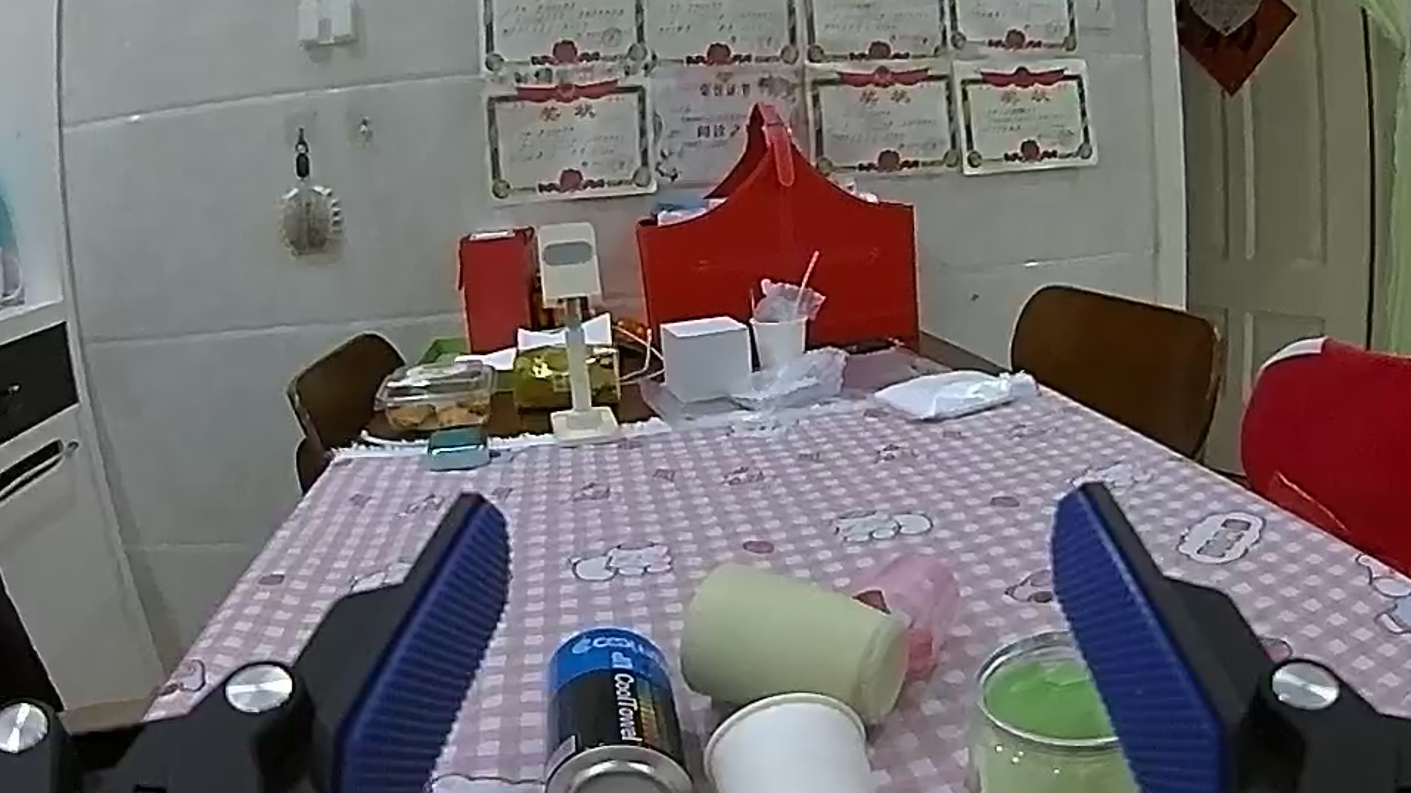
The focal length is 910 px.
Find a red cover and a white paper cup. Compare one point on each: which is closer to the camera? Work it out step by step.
Red cover: at (780, 208), depth ≈ 134.9 cm
White paper cup: at (788, 774), depth ≈ 33.0 cm
Compare the depths: 33.0 < 134.9
Closer: white paper cup
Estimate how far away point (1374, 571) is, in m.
0.52
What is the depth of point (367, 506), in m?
0.79
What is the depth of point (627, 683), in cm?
39.7
